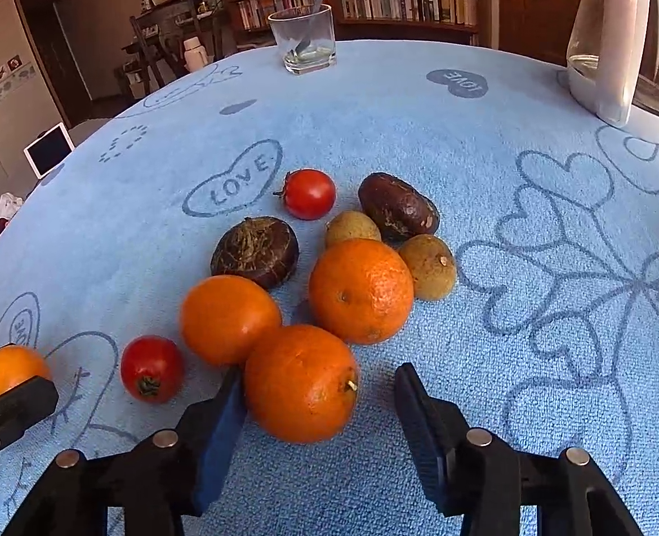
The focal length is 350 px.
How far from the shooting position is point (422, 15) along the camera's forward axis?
4.514ft

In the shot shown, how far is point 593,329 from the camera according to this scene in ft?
0.386

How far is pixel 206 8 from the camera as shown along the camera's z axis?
80.26 inches

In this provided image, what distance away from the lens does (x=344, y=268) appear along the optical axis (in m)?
0.120

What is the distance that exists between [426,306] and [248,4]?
2.493 m

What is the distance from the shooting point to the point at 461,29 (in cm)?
130.2

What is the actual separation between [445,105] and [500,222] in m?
0.141

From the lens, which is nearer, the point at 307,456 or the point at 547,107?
the point at 307,456

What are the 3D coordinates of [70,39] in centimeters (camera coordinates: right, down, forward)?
(-354.5, -327.2, 298.4)

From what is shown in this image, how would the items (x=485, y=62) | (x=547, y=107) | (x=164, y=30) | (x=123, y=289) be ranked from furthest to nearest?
1. (x=164, y=30)
2. (x=485, y=62)
3. (x=547, y=107)
4. (x=123, y=289)

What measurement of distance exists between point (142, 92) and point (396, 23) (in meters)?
2.631

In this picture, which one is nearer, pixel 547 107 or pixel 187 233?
pixel 187 233

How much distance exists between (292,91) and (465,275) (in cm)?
25.9

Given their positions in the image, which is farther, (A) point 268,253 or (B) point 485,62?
(B) point 485,62

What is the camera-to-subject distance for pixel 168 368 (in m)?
0.122

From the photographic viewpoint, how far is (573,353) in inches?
4.50

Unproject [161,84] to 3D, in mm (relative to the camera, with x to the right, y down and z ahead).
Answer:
(-1012, -1138, 1731)

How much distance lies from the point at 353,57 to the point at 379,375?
1.256ft

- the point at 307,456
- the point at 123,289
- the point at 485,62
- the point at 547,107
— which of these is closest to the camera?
the point at 307,456

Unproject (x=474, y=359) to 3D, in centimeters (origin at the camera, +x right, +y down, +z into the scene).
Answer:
(5.6, 3.5, 12.3)

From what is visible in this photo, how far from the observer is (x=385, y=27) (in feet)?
5.130

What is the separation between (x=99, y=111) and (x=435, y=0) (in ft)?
13.221

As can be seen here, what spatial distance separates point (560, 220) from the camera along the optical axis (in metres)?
0.160
